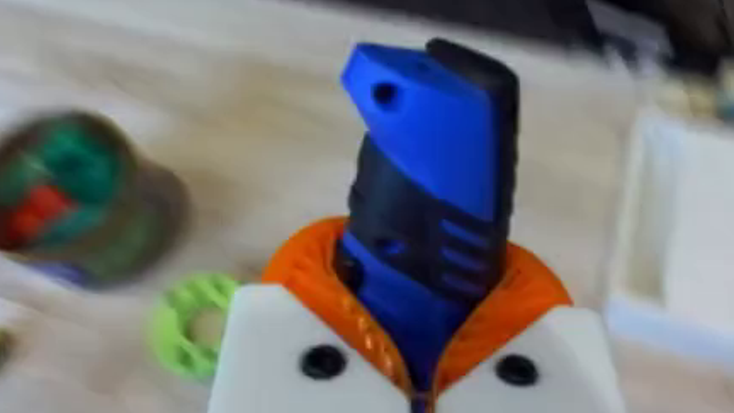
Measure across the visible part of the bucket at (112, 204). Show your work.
True size ≈ 12.7 cm
Edges: (24, 263), (128, 140)
Size in pixels = √((128 − 24)² + (263 − 140)²) = 161 px
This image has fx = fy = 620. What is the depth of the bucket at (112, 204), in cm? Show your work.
Depth = focal length × true size ÷ size in pixels = 620 × 12.7 ÷ 161 = 48.9 cm
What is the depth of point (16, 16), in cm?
71.6
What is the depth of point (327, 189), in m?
0.60
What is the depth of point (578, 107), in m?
0.65
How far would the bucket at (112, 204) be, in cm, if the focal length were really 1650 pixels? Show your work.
Depth = focal length × true size ÷ size in pixels = 1650 × 12.7 ÷ 161 = 130.2 cm
